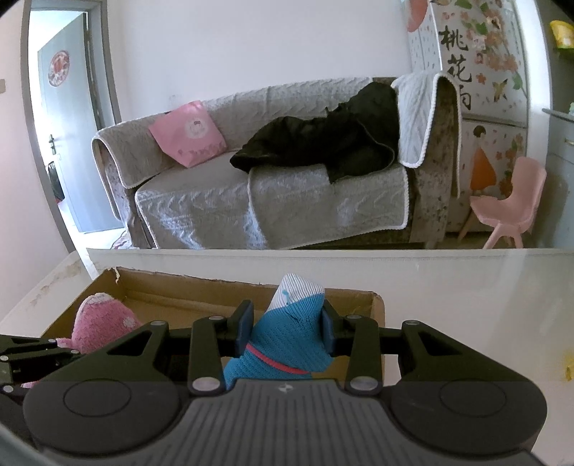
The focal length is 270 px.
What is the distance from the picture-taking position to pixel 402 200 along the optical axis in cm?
86.1

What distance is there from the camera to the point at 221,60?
1.30 m

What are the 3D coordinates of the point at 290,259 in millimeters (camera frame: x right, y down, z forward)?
(6, 20, 347)

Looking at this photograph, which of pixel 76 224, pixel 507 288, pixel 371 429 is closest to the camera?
pixel 371 429

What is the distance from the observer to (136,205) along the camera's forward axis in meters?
1.14

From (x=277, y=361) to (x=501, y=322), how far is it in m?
0.24

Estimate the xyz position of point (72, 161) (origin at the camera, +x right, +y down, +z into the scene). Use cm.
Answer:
(-176.0, -68.8, 159.8)

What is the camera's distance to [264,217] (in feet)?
3.25

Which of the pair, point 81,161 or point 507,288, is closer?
point 507,288

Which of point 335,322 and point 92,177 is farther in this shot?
point 92,177

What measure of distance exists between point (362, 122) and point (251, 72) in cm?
86.9

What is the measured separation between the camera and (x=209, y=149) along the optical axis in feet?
4.30

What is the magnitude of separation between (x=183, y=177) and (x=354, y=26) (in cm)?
127.1

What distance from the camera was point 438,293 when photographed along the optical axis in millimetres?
250

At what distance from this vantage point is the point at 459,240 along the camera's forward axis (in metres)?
1.09

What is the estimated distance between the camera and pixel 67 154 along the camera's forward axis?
157.1 centimetres

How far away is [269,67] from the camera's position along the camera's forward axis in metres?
1.30

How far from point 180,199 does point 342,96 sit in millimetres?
944

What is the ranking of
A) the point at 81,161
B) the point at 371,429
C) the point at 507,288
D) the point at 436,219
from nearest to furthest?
the point at 371,429 < the point at 507,288 < the point at 436,219 < the point at 81,161

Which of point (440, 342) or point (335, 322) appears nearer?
point (440, 342)

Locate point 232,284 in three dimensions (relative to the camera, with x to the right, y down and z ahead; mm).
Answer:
(-50, 38, 246)

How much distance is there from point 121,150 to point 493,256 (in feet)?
4.47

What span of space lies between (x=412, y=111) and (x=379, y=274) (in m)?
0.71
